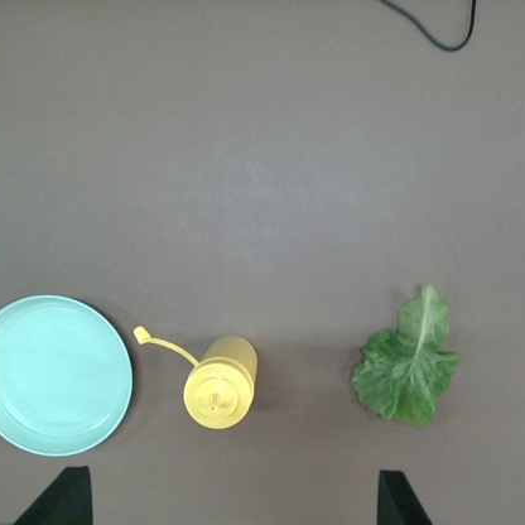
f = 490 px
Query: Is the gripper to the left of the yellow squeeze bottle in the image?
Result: no
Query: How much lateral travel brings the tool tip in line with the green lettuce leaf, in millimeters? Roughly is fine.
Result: 169 mm to the right
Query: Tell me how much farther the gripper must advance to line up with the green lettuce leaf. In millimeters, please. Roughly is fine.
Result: about 410 mm
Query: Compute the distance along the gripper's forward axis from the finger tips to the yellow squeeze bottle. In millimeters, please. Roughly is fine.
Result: about 266 mm
